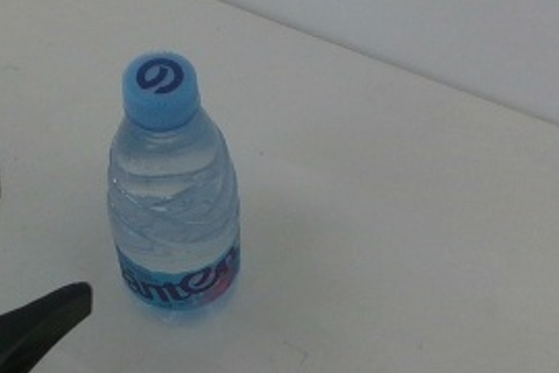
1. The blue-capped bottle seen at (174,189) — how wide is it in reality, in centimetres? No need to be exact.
6 centimeters
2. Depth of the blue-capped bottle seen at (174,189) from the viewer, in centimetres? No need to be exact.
41 centimeters
